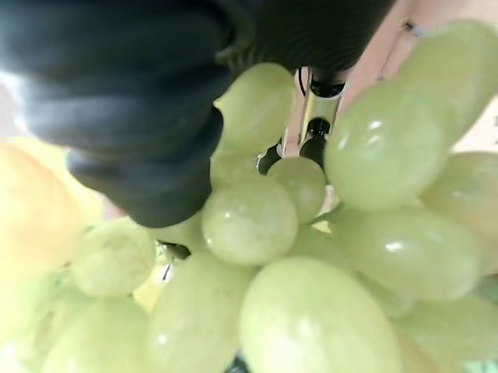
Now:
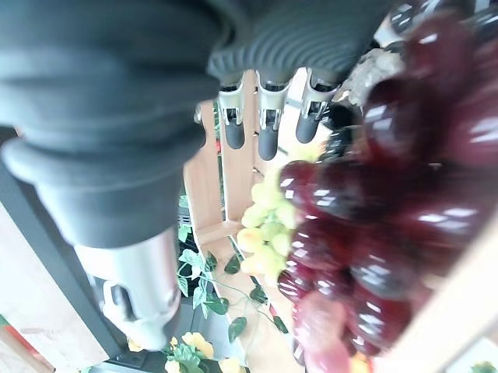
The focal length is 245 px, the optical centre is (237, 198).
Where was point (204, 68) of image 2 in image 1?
on the gripper
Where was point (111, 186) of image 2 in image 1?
moved
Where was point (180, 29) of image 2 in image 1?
on the gripper
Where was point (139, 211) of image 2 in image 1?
moved
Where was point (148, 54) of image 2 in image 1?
on the gripper
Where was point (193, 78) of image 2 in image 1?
on the gripper
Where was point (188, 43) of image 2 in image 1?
on the gripper
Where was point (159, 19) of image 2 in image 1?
on the gripper
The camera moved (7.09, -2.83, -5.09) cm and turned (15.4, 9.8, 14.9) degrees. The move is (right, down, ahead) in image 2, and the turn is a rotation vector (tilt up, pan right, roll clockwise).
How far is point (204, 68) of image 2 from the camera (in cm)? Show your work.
Same point in image 1: it moves with the camera, so can't triangulate
Depth ≈ 5.5 cm
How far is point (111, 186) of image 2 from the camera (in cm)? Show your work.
Same point in image 1: it moved, so can't triangulate
Depth ≈ 5.6 cm
